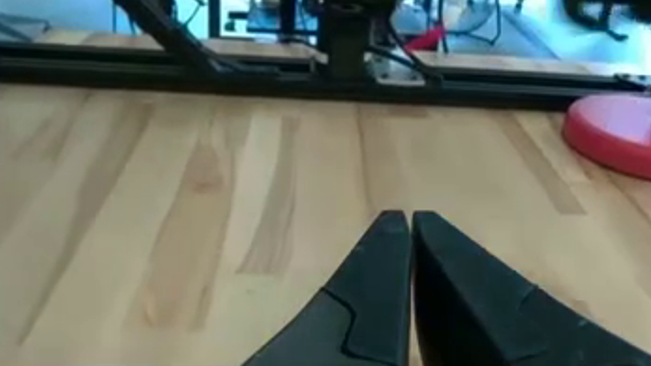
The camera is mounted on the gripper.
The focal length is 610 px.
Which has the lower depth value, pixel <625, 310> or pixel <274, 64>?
That would be pixel <625, 310>.
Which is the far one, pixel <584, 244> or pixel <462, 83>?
Pixel <462, 83> is the more distant one.
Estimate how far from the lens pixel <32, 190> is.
Pixel <32, 190> sits about 17.3 in away.
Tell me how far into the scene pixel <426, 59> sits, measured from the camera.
It's roughly 28.4 in from the lens.
